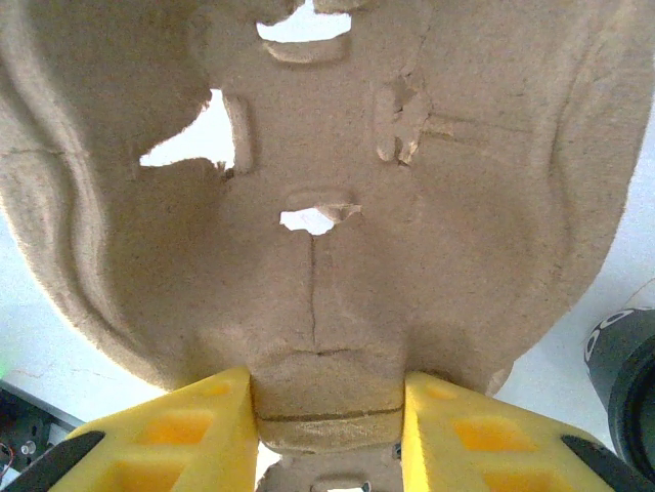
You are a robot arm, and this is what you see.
**Question:** Need to know if pixel (372,433) is further from the camera than pixel (597,145).
**Answer:** yes

**Question:** What depth does the camera see pixel (112,341) at, in millimeters? Reply in plain English.
**Answer:** In this image, the depth of pixel (112,341) is roughly 80 mm.

**Question:** Distance of pixel (484,336) from the lens, in millimeters? Reply in plain English.
**Answer:** Looking through the camera, pixel (484,336) is about 81 mm away.

**Question:** Between pixel (318,316) and pixel (621,425), which is further from where the shot was taken? Reply in plain English.
**Answer:** In this photo, of pixel (621,425) and pixel (318,316), the more distant one is pixel (621,425).

**Question:** what is distance of pixel (207,77) to the camera
Report lengths in millimeters. Reply in plain English.
**Answer:** Judging by eye, pixel (207,77) is 89 mm from the camera.

**Question:** Any idea how far pixel (112,341) is from pixel (597,145), in millimeters? Reply in plain English.
**Answer:** distance from pixel (112,341) to pixel (597,145) is roughly 95 mm

